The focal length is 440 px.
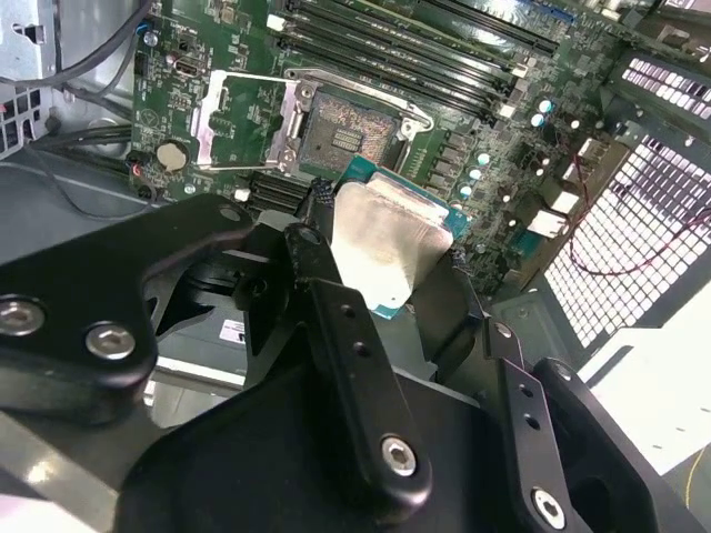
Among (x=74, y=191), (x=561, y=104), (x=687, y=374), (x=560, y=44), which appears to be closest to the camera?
(x=560, y=44)

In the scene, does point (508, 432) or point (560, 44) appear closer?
point (508, 432)

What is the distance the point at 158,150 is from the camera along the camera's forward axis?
305 millimetres

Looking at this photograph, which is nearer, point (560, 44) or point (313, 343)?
point (313, 343)

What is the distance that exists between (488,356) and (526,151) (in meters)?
0.240

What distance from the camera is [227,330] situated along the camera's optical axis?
259 mm

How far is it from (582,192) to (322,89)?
18.6cm

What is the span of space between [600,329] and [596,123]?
0.133 m

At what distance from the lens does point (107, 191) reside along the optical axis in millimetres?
321

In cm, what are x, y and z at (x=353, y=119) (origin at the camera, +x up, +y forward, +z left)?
(9.6, 29.1, 0.0)

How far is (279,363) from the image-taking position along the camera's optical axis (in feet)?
0.304

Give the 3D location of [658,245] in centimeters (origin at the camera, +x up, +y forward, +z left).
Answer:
(1.0, 22.8, -15.9)

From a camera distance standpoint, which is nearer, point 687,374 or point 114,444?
point 114,444

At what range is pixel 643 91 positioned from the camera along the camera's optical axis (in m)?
0.244

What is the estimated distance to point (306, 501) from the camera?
0.194 ft

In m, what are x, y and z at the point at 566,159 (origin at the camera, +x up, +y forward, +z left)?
(0.072, 0.298, -0.145)

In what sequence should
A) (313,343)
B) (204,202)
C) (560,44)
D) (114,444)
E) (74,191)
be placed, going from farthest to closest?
(74,191) > (560,44) > (204,202) > (313,343) > (114,444)

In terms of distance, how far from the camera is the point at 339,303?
86 mm

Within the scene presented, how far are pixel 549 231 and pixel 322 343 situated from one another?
0.273 meters

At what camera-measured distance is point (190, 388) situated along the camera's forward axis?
0.228m

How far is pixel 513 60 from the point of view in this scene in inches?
10.52

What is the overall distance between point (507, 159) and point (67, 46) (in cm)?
30.3

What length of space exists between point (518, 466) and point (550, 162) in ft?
0.914
